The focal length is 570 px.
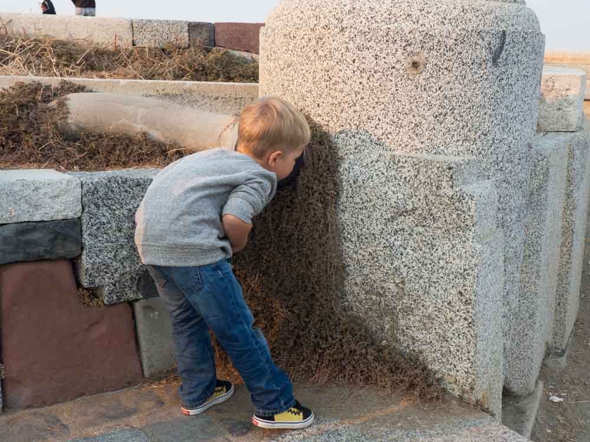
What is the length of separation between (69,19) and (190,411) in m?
3.73

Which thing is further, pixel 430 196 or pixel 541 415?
pixel 541 415

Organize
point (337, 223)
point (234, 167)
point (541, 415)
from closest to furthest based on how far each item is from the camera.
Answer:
point (234, 167), point (337, 223), point (541, 415)

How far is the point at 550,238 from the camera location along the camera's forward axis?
337 centimetres

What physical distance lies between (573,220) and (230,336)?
2673mm

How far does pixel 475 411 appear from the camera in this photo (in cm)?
235

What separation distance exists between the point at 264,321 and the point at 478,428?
1.07 metres

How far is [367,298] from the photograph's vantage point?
2.55 m

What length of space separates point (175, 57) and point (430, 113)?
9.95 feet

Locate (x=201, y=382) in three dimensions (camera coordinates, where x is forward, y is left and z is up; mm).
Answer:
(2332, 381, -660)

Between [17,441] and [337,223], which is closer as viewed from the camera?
[17,441]

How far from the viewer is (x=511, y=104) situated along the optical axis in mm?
2465

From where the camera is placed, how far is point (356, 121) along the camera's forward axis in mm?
2428

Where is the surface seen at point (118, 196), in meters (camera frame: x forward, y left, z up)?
(2.42, 0.75, 0.10)

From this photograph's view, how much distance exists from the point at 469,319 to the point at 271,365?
0.81m

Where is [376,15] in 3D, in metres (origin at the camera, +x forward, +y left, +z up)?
(2.31, -0.33, 0.83)

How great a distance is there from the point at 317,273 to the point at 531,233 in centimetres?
124

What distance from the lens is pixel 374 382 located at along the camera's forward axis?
2.50 meters

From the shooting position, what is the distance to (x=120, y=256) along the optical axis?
247 centimetres

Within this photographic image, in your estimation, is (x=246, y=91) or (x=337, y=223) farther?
(x=246, y=91)

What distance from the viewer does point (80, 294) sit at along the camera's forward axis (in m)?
2.46

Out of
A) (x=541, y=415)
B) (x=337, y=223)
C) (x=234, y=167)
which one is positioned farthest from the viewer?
(x=541, y=415)

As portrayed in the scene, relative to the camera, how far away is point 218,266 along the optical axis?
2.13 m
